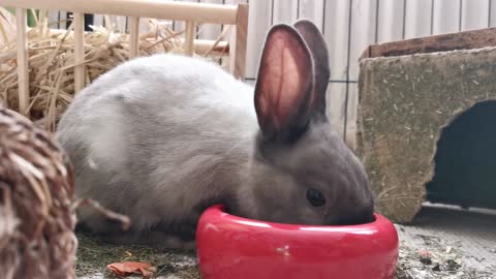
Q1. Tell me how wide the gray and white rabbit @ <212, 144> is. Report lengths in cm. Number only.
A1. 15.5

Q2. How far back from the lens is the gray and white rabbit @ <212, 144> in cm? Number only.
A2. 80.6

